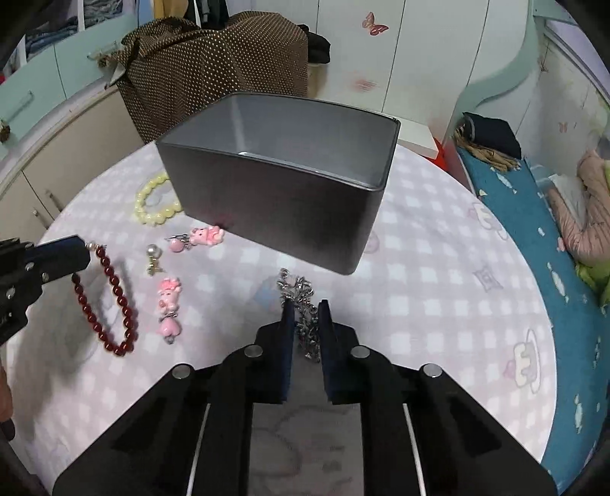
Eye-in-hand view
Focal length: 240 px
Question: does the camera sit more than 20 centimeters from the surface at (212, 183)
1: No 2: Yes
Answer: 1

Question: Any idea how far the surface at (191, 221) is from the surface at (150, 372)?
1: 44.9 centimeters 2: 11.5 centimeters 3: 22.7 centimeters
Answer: 2

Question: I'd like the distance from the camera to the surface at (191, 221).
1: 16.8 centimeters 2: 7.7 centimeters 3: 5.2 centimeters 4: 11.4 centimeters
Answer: 1

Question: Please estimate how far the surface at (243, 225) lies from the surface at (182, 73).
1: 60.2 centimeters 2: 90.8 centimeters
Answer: 1

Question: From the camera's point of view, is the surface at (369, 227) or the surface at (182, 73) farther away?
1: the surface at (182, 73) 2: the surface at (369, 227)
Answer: 1

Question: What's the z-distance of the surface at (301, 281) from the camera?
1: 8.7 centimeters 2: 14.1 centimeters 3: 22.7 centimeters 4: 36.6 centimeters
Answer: 2

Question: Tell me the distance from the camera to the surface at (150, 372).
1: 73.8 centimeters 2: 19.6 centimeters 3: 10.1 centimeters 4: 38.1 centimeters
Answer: 3

